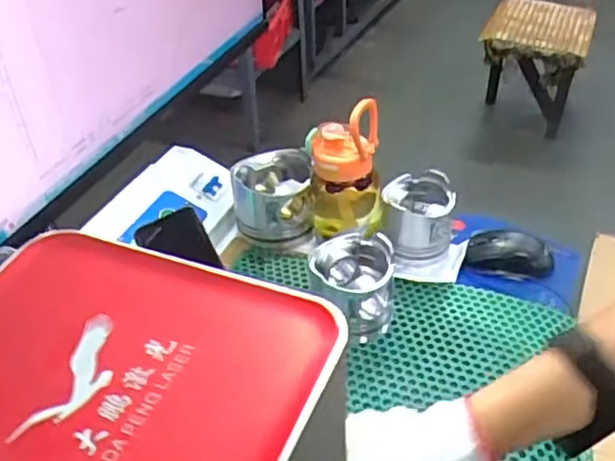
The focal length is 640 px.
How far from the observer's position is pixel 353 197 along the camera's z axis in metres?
0.809

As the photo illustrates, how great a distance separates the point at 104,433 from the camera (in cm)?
16.9

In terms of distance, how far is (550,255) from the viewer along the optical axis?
820mm

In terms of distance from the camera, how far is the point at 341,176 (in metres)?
0.786

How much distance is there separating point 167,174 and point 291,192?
23.2 cm

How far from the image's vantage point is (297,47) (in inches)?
107.24

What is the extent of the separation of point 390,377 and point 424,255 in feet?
0.698

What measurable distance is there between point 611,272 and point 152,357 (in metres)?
1.652

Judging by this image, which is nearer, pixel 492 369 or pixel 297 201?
pixel 492 369

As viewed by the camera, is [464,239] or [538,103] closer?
[464,239]

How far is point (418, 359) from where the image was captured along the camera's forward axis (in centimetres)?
69.2

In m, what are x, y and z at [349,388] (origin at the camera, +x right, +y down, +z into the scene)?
(0.044, 0.165, 0.665)

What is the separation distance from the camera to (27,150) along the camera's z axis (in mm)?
505

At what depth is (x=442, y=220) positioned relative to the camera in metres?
0.797

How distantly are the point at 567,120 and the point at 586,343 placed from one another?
237.6 cm

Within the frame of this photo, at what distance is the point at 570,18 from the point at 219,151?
160.1 centimetres

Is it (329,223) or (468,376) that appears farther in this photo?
(329,223)

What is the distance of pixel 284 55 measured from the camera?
8.807 feet

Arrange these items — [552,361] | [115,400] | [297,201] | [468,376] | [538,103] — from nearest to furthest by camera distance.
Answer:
1. [115,400]
2. [552,361]
3. [468,376]
4. [297,201]
5. [538,103]

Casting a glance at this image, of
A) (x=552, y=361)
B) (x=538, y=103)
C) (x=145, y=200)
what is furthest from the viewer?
(x=538, y=103)

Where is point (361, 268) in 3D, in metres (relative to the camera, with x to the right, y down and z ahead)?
(0.064, 0.045, 0.755)

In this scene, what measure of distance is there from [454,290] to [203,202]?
14.68 inches

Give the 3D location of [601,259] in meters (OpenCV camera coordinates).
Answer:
(0.771, 0.077, 1.643)
